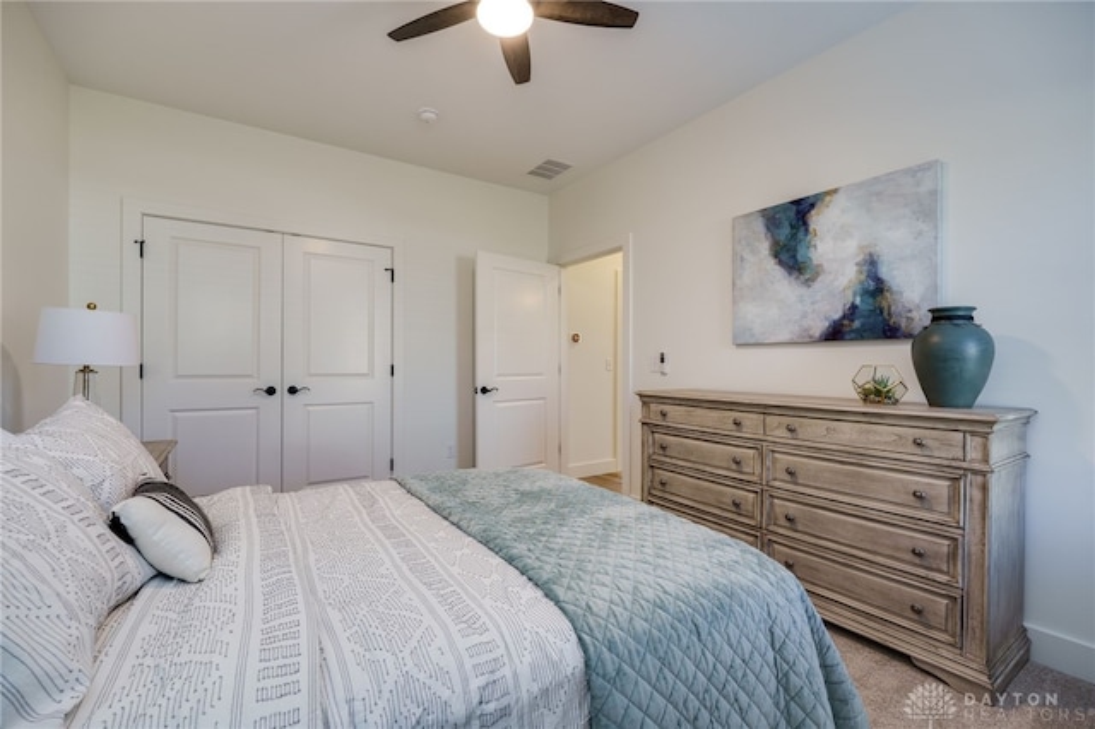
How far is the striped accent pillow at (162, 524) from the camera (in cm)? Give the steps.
Endpoints: (120, 501), (205, 577)
True size ≈ 25.3 cm
Apparent size = sqrt((205 - 120)^2 + (577 - 501)^2) = 114 px
Focal length ≈ 480 px
Distance = focal length * true size / apparent size = 480 * 25.3 / 114 = 106.5 cm
